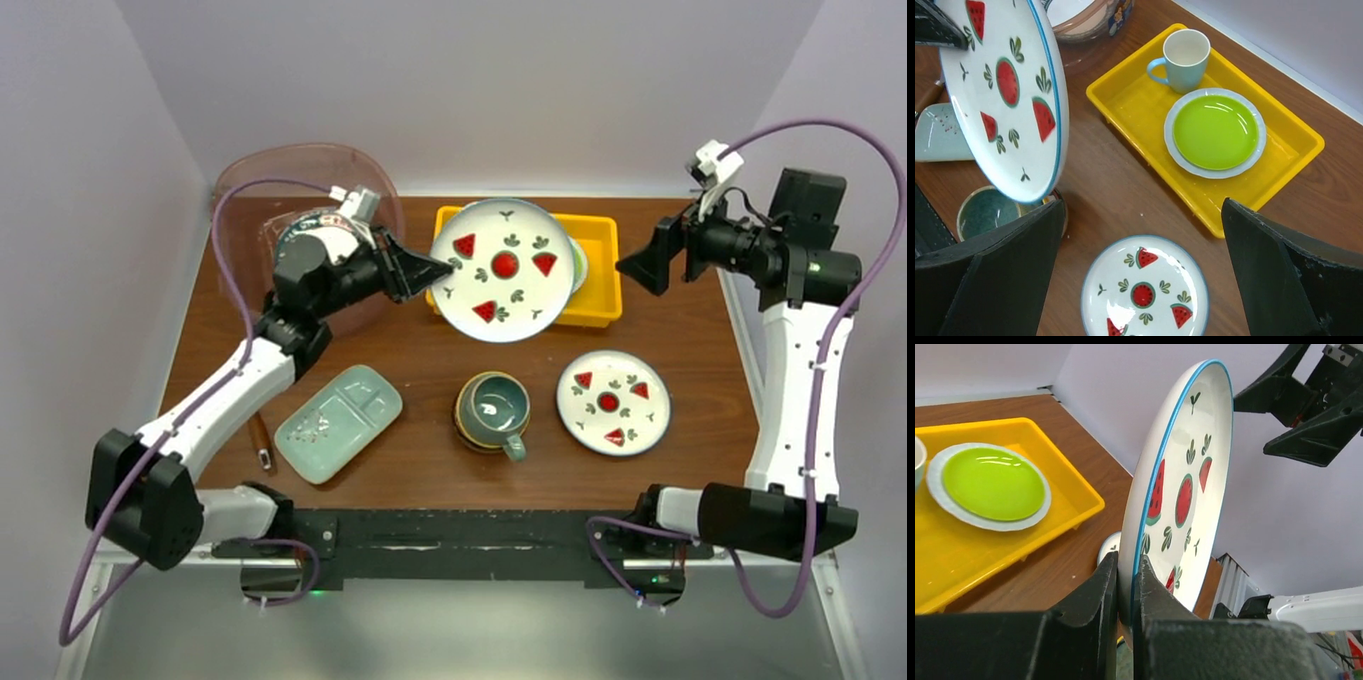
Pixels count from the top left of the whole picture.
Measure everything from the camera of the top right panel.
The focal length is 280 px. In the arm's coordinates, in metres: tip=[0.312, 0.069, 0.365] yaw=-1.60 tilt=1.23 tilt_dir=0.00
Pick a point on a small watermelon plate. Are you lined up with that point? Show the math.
Small watermelon plate: pixel (1144, 294)
Spot straight below the gripper: (1161, 251)
Error right in the picture ≈ -0.030 m
Error up in the picture ≈ -0.069 m
Picture right, in the arm's axes = (cos(yaw), sin(yaw)) = (cos(-1.60), sin(-1.60)) = (-0.029, -1.000)
Picture up, in the arm's axes = (-sin(yaw), cos(yaw)) = (1.000, -0.029)
Move = error right × picture right + error up × picture up = -0.030 × (-0.029, -1.000) + (-0.069) × (1.000, -0.029) = (-0.068, 0.032) m
Goal = tip + move = (0.312, 0.069) + (-0.068, 0.032) = (0.244, 0.101) m
Length of the move = √((-0.068)² + 0.032²) = 0.075 m
Lined up (within 0.02 m)? 0.075 ≥ 0.02, so no
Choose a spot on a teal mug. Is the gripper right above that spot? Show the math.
Teal mug: pixel (989, 213)
Spot straight below the gripper: (1161, 251)
Error right in the picture ≈ -0.256 m
Error up in the picture ≈ 0.048 m
Picture right, in the arm's axes = (cos(yaw), sin(yaw)) = (cos(-1.60), sin(-1.60)) = (-0.029, -1.000)
Picture up, in the arm's axes = (-sin(yaw), cos(yaw)) = (1.000, -0.029)
Move = error right × picture right + error up × picture up = -0.256 × (-0.029, -1.000) + 0.048 × (1.000, -0.029) = (0.055, 0.255) m
Goal = tip + move = (0.312, 0.069) + (0.055, 0.255) = (0.367, 0.324) m
Length of the move = √(0.055² + 0.255²) = 0.261 m
Lined up (within 0.02 m)? 0.261 ≥ 0.02, so no
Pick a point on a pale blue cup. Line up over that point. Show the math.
Pale blue cup: pixel (1184, 60)
Spot straight below the gripper: (1161, 251)
Error right in the picture ≈ 0.051 m
Error up in the picture ≈ 0.337 m
Picture right, in the arm's axes = (cos(yaw), sin(yaw)) = (cos(-1.60), sin(-1.60)) = (-0.029, -1.000)
Picture up, in the arm's axes = (-sin(yaw), cos(yaw)) = (1.000, -0.029)
Move = error right × picture right + error up × picture up = 0.051 × (-0.029, -1.000) + 0.337 × (1.000, -0.029) = (0.336, -0.061) m
Goal = tip + move = (0.312, 0.069) + (0.336, -0.061) = (0.648, 0.008) m
Length of the move = √(0.336² + (-0.061)²) = 0.341 m
Lined up before the move (within 0.02 m)? 0.341 ≥ 0.02, so no
